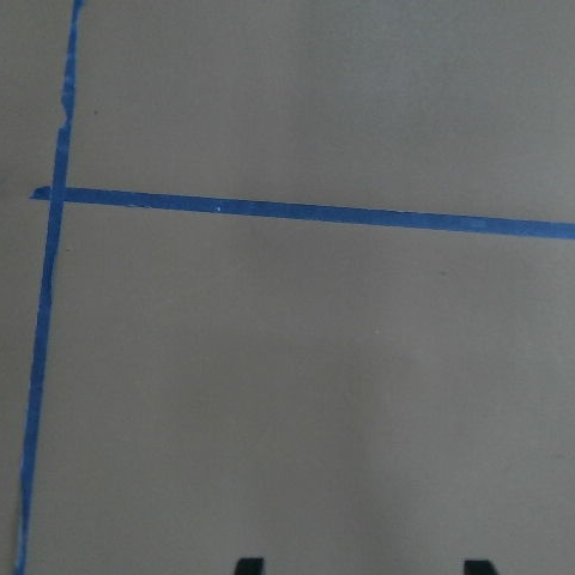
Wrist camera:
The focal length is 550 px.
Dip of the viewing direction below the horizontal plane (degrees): 81
